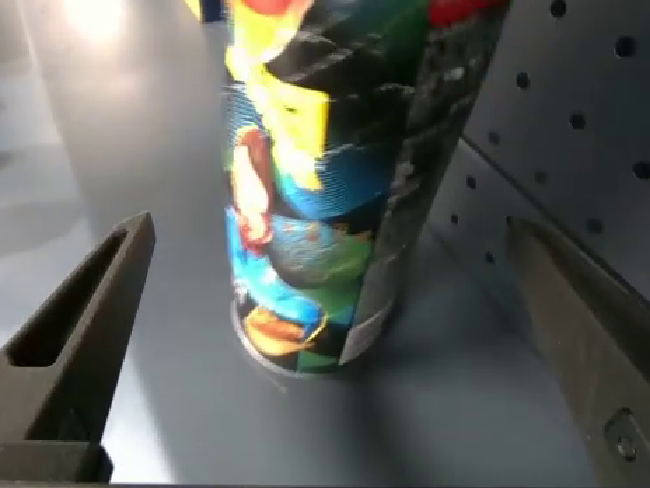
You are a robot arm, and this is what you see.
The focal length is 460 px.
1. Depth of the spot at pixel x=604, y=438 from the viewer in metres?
0.084 m
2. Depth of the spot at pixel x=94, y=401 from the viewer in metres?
0.082 m
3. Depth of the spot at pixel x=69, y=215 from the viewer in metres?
0.248 m
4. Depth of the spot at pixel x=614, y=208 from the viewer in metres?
0.154 m
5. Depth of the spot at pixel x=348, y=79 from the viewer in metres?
0.090 m
